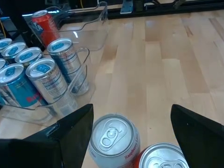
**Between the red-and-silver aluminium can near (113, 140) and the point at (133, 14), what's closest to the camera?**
the red-and-silver aluminium can near (113, 140)

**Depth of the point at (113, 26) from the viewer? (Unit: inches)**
around 24.6 in

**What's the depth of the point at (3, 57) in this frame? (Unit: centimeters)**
around 33.4 cm

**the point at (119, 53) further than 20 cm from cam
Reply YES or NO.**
YES

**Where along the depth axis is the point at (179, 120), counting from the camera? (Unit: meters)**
around 0.091 m

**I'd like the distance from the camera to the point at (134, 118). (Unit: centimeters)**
around 31.8 cm

